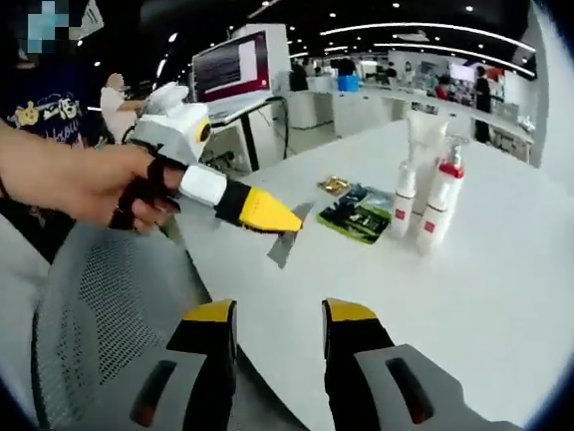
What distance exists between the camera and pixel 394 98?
2055mm

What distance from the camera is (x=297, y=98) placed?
10.712ft

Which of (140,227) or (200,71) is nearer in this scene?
(140,227)

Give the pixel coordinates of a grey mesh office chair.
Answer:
(89, 303)

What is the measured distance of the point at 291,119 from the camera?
3644mm

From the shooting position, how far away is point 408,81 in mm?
3891

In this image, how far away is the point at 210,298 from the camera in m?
0.271

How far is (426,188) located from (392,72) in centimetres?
583.4

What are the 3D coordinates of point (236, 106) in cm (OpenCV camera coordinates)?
(-14.0, -30.7, 52.5)

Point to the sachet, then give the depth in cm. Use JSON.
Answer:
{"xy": [289, 239], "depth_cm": 17.3}

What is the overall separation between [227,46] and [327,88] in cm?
285.6

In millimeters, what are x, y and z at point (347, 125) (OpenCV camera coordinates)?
(878, -1293, 2753)

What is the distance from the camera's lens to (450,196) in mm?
206

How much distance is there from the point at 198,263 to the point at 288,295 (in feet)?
0.523

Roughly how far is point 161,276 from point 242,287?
0.372ft

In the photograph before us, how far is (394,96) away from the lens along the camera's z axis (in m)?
2.166

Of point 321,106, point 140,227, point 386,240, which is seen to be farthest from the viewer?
point 321,106

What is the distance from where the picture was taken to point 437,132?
0.671ft

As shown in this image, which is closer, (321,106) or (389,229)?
(389,229)
